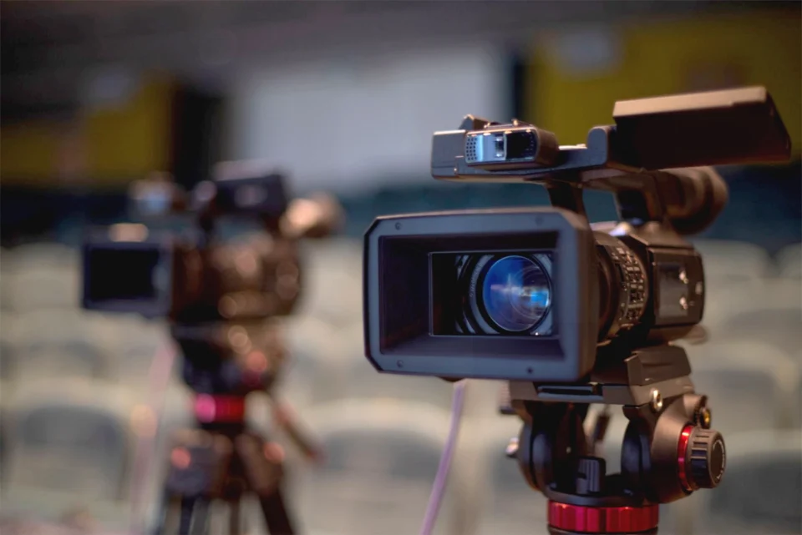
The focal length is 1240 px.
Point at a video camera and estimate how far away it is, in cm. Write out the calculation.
Position in the image: (555, 250)
Edges: (368, 347), (782, 123)
Apparent size = sqrt((782 - 368)^2 + (347 - 123)^2) = 471 px
Physical size: about 28.9 cm
Distance from the camera = focal length * physical size / apparent size = 1240 * 28.9 / 471 = 76.1 cm
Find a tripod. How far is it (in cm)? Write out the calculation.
Position in the image: (646, 448)
Edges: (524, 473), (709, 413)
Apparent size = sqrt((709 - 524)^2 + (473 - 413)^2) = 194 px
Physical size: about 12.4 cm
Distance from the camera = focal length * physical size / apparent size = 1240 * 12.4 / 194 = 79.3 cm
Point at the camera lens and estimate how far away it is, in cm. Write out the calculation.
Position in the image: (515, 293)
Edges: (514, 254), (518, 331)
Apparent size = sqrt((518 - 514)^2 + (331 - 254)^2) = 77 px
Physical size: about 4.7 cm
Distance from the camera = focal length * physical size / apparent size = 1240 * 4.7 / 77 = 75.7 cm
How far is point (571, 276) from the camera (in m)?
0.688
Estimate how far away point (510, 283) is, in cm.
76.0
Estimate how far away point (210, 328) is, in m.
1.097
